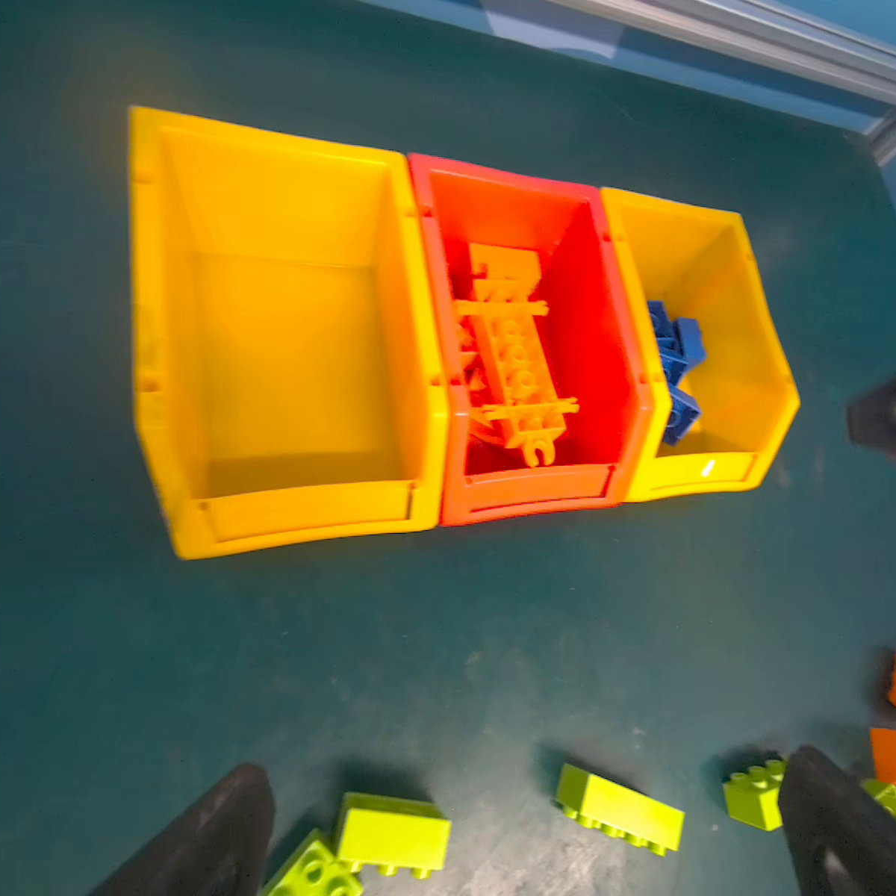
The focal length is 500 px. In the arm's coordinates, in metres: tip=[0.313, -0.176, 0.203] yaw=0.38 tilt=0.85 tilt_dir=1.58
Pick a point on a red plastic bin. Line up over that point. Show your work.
Red plastic bin: pixel (484, 207)
Going straight down, the gripper lands at: (371, 704)
Offset right in the picture ~ 0.033 m
Offset up in the picture ~ 0.254 m
Picture right, in the arm's axes = (cos(yaw), sin(yaw)) = (cos(0.38), sin(0.38)) = (0.929, 0.371)
Picture up, in the arm's axes = (-sin(yaw), cos(yaw)) = (-0.371, 0.929)
Move = offset right * picture right + offset up * picture up = 0.033 * (0.929, 0.371) + 0.254 * (-0.371, 0.929) = (-0.064, 0.248) m
New position = tip + move = (0.313, -0.176) + (-0.064, 0.248) = (0.249, 0.072) m
Distance to move = sqrt((-0.064)**2 + 0.248**2) = 0.256 m
Lined up before moving (within 0.02 m)? 0.256 >= 0.02, so no
